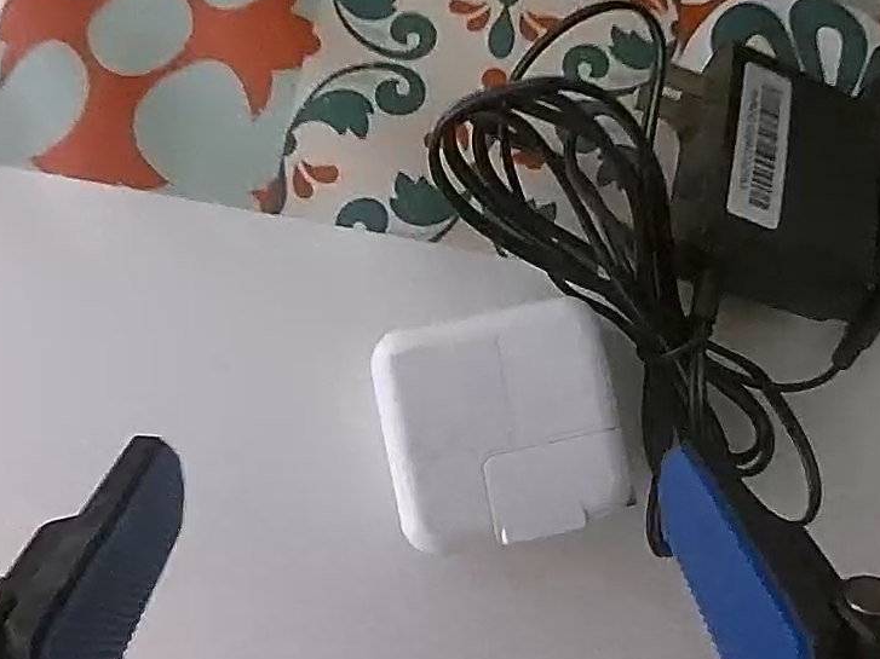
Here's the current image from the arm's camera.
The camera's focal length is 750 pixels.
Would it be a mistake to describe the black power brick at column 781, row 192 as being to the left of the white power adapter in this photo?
yes
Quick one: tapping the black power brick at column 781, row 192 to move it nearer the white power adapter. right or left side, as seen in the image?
right
